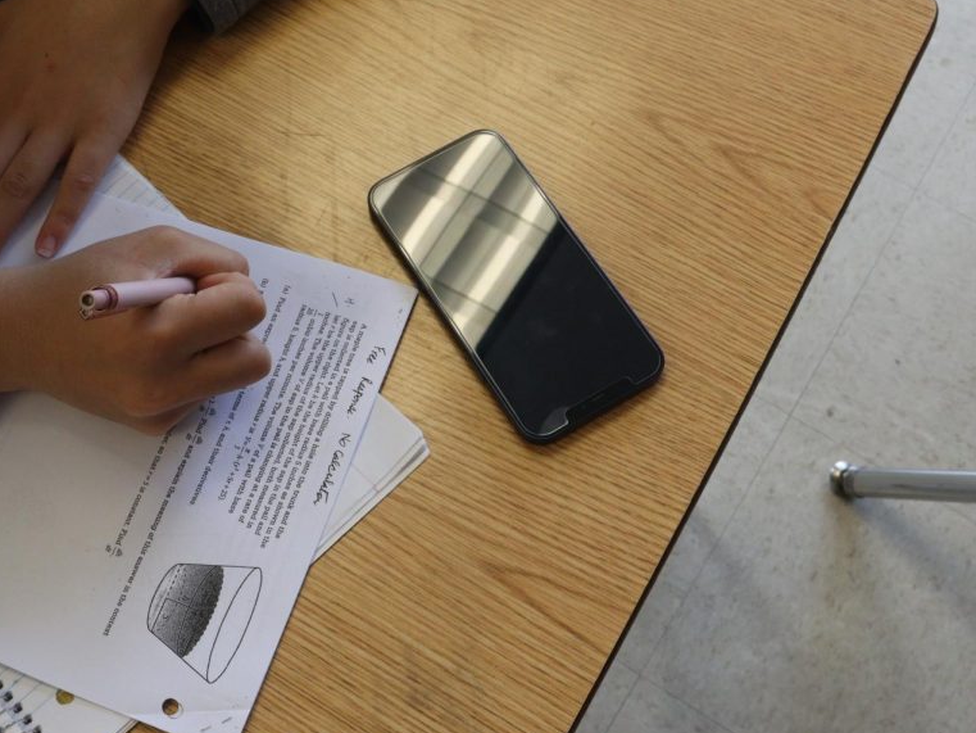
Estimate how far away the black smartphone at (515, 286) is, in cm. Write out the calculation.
Edges: (428, 154), (605, 414)
Physical size across the view ~ 17.5 cm
Size in the image = sqrt((605 - 428)**2 + (414 - 154)**2) = 315 px
Focal length ~ 1090 px
Distance = focal length * physical size / size in the image = 1090 * 17.5 / 315 = 60.6 cm
